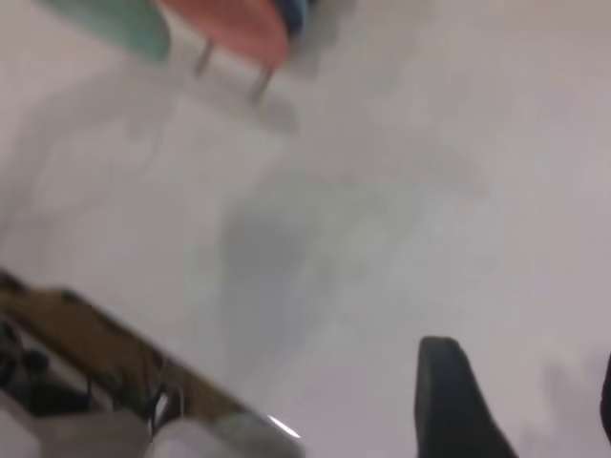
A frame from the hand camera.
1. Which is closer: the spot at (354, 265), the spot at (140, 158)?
The spot at (354, 265)
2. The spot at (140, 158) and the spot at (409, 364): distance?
384 millimeters
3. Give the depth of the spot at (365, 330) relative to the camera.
530 millimeters
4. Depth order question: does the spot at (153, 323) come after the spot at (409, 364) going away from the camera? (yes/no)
Yes
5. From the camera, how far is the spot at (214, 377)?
580 millimeters
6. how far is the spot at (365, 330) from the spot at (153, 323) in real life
234 millimeters
